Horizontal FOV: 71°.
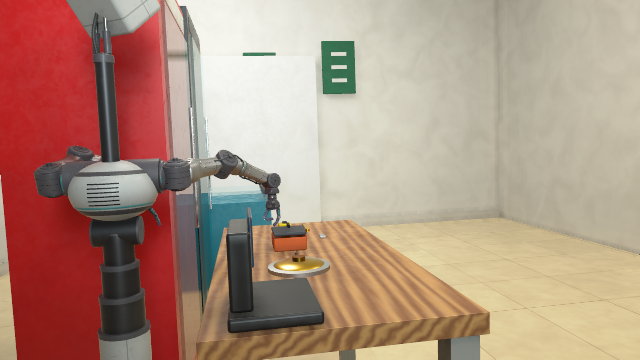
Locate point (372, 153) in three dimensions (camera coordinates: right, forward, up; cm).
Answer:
(73.6, 633.6, 37.1)

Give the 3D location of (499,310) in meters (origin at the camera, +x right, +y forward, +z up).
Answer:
(1.213, 3.056, -0.882)

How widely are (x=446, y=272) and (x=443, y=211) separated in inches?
106.25

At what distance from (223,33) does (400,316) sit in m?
5.57

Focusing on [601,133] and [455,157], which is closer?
[601,133]

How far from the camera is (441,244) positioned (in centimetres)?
507.6

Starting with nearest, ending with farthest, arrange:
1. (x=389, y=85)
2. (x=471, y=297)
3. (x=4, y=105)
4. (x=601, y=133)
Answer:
(x=4, y=105) → (x=471, y=297) → (x=601, y=133) → (x=389, y=85)

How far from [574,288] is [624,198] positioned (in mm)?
1634

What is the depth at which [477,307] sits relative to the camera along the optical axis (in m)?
1.01

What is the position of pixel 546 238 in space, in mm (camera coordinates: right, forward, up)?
(2596, 5184, -671)

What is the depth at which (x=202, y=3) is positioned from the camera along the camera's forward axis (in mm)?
5823

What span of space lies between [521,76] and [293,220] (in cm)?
360.4

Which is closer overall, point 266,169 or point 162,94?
point 162,94

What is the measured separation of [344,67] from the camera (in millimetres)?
6106

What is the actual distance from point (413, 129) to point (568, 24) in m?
2.23

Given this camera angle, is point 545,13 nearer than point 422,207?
Yes

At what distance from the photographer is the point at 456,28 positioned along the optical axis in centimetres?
641.7

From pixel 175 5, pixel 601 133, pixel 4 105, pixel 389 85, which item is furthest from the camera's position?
pixel 389 85

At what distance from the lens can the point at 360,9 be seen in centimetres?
617.0

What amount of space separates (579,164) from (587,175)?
6.61 inches

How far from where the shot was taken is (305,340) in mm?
917

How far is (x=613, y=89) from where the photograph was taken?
179.23 inches

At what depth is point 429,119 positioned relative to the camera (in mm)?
6442
